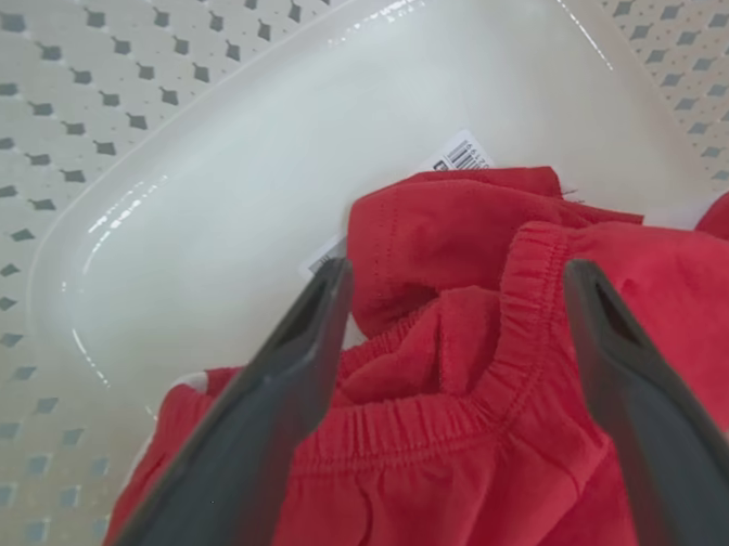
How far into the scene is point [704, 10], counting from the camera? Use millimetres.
177 millimetres or so.
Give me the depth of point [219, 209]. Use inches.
Maybe 8.7 inches.
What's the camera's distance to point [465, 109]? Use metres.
I'd estimate 0.231 metres.
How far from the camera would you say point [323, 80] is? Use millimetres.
It's 222 millimetres away.
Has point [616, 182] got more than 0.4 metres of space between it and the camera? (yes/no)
no
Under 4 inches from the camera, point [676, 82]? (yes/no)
no
